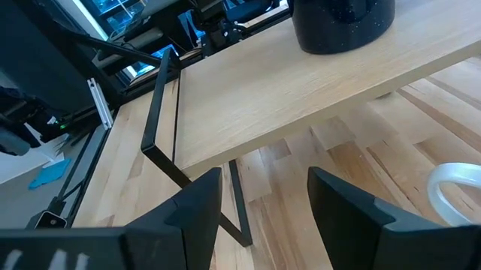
Input: Which way is the black mug from the fingertips, left or right, and how far?
Output: 68mm to the right
Input: you're the gripper. is the handle less than 60mm from your fingertips?
Output: No
Input: Ignoring left-right and up-down, how far ahead of the fingers along the gripper's axis is the black mug?
Output: 129mm
